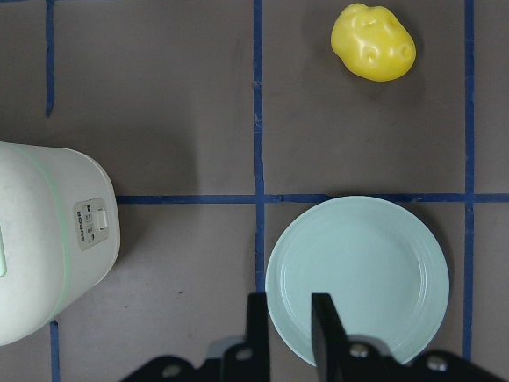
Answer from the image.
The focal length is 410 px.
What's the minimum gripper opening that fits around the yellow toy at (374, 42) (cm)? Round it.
9 centimeters
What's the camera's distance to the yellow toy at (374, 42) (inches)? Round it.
16 inches
